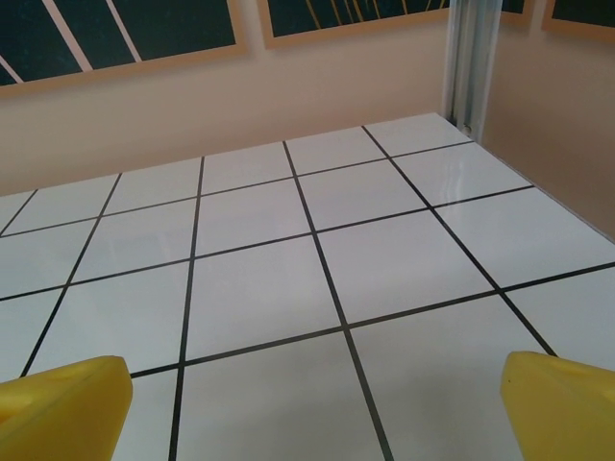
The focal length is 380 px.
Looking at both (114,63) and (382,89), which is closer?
(114,63)

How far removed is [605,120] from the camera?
12.38 inches

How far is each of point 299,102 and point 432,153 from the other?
0.583 ft

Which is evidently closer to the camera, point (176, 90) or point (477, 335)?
point (477, 335)

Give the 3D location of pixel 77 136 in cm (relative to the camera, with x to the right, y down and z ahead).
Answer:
(-27.2, -11.6, 44.6)

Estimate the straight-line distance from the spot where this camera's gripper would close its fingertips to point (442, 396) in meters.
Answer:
0.126

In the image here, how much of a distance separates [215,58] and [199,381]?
35.6 cm

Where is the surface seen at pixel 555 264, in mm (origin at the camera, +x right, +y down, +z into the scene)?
(165, 20, 249)

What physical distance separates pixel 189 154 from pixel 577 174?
0.423 meters

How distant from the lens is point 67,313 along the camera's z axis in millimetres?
272

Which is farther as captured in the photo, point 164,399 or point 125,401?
point 164,399

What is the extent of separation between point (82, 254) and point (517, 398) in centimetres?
34.8

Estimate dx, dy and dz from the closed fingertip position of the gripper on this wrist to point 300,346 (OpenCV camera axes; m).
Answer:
(-0.006, 0.032, 0.132)

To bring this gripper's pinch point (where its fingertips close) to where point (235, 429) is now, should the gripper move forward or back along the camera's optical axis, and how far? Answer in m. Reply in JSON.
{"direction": "forward", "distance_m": 0.096}

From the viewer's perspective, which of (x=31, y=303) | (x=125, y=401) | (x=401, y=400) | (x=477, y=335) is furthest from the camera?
(x=31, y=303)

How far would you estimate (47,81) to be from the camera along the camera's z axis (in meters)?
0.410

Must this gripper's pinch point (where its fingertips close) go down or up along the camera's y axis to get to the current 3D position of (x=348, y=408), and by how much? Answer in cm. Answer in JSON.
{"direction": "down", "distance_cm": 5.3}

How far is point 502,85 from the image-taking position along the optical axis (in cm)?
43.8

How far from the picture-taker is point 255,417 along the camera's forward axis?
0.633ft

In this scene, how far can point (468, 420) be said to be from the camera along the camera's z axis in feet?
0.585

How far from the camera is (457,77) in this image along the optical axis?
47.4 cm

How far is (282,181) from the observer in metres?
0.389

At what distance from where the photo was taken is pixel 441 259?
10.54 inches

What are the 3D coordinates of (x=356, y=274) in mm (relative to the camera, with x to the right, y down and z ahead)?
(34, 28, 267)

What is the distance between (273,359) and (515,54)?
1.345 feet

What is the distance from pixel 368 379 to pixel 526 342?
0.090m

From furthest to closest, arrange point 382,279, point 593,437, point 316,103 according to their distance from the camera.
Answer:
1. point 316,103
2. point 382,279
3. point 593,437
